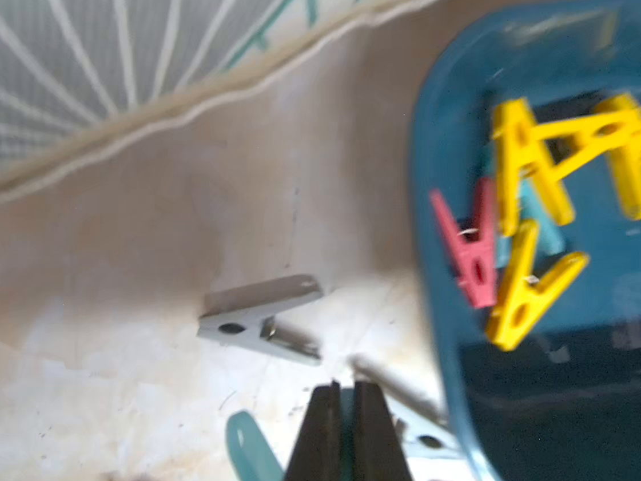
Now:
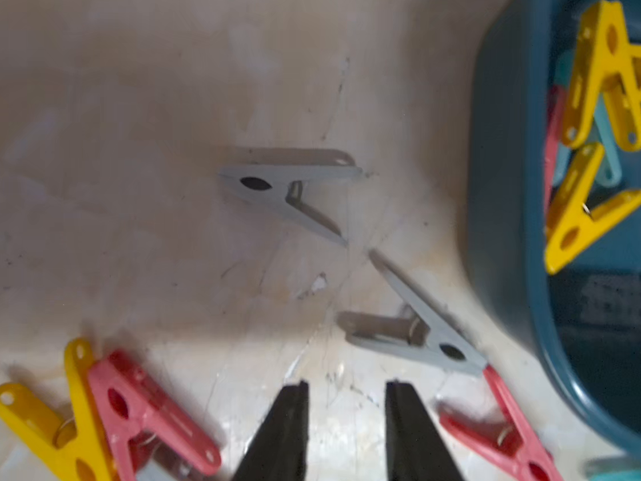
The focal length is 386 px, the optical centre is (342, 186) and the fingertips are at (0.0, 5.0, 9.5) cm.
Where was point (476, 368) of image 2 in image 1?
[455, 452]
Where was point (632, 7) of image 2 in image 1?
[540, 88]
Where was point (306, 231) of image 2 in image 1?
[283, 357]
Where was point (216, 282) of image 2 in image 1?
[215, 415]
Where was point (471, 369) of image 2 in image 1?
[451, 454]
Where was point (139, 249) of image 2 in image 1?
[146, 400]
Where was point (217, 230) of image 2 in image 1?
[209, 369]
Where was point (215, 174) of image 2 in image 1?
[199, 321]
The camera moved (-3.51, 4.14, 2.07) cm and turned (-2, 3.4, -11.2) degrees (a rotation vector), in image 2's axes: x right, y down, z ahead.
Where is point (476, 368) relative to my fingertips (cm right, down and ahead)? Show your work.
Match in image 1: (455, 452)
Lens distortion: small
Corrected for the turn = (455, 452) rotated by (2, -3.4, 11.2) degrees = (378, 444)
Parallax in x = 378 - 476 = -98 px
Pixels from centre = 378 - 342 = 36 px
Depth = (focal length * move right - pixels from centre * move ahead) / parallax = (386 * (-3.51) - 36 * 2.07) / (-98) = (-1354.86 - 74.52) / (-98) = -1429.38 / (-98) = 14.6 cm
Right of the camera: about 5.0 cm
Down from the camera: about 6.4 cm
From the fingertips = (right, down, depth) - fingertips = (5.0, 6.4, 14.6) - (0.0, 5.0, 9.5) = (5.0, 1.4, 5.1) cm
Would the fingertips close on that exact spot? no
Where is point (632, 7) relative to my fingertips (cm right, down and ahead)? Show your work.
Match in image 1: (540, 88)
Lens distortion: small
Corrected for the turn = (540, 88) rotated by (2, -3.4, 11.2) degrees = (529, 114)
Parallax in y = 114 - 7 = 107 px
Pixels from centre = 114 - 186 = -72 px
Depth = (focal length * move down - pixels from centre * move ahead) / parallax = (386 * 4.14 - (-72) * 2.07) / 107 = (1598.04 - (-149.04)) / 107 = 1747.08 / 107 = 16.3 cm
Right of the camera: about 12.3 cm
Down from the camera: about -7.2 cm
From the fingertips = (right, down, depth) - fingertips = (12.3, -7.2, 16.3) - (0.0, 5.0, 9.5) = (12.3, -12.2, 6.8) cm
Would the fingertips close on that exact spot? no
